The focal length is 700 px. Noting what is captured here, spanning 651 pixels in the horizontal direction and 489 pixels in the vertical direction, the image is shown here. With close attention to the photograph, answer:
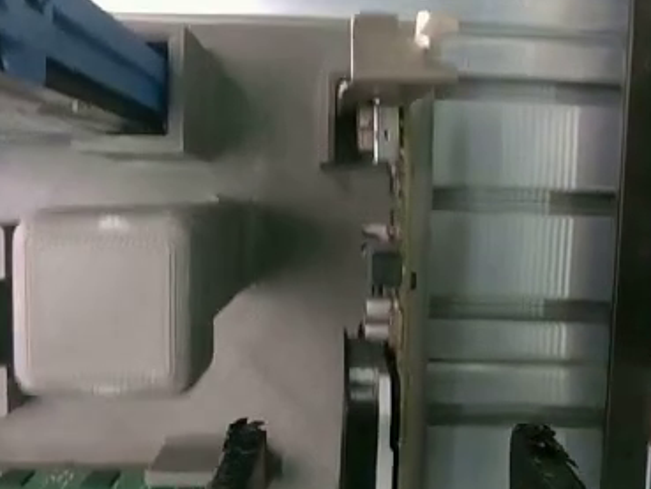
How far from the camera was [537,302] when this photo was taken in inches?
9.91

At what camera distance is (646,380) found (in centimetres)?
23.6

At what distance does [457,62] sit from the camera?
0.807ft

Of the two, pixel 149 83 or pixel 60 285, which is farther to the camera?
pixel 149 83

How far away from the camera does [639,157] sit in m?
0.229

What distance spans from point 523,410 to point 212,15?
0.182m

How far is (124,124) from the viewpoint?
0.193 meters

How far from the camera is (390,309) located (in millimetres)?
174

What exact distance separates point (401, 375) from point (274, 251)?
0.286 ft

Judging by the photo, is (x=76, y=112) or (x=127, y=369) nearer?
(x=127, y=369)

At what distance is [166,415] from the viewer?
0.827 ft

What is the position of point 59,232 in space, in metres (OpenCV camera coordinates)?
(-0.040, -0.002, 0.107)

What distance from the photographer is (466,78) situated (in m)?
0.246

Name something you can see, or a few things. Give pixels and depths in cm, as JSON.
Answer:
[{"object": "gpu", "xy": [396, 253], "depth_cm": 17.6}, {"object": "narrow green memory stick", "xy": [25, 479], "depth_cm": 24.2}, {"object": "grey holder tray", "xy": [272, 315], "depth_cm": 24.9}]

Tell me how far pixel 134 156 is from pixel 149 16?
5.9 centimetres

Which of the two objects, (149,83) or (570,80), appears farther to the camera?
(570,80)

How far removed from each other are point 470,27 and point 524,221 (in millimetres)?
72

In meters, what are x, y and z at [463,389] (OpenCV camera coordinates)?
(0.051, 0.053, 0.255)
